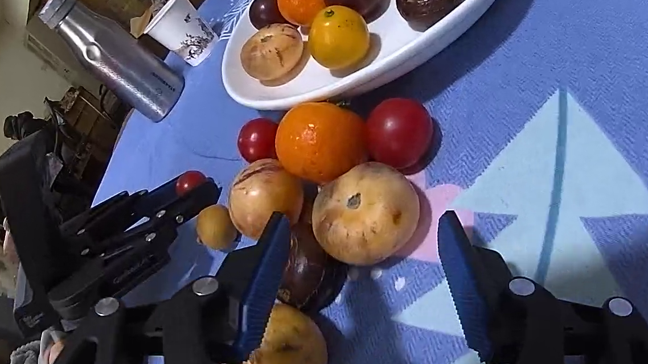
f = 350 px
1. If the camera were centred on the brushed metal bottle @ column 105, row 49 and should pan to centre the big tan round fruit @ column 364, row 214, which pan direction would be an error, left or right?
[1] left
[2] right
[1] left
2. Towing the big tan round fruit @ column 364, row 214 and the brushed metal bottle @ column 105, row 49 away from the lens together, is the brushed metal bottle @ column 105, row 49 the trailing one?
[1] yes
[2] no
[2] no
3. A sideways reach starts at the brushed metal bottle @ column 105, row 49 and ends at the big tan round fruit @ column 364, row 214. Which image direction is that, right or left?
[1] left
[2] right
[2] right
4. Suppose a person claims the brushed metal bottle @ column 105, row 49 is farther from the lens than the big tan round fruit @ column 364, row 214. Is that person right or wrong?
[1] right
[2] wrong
[1] right
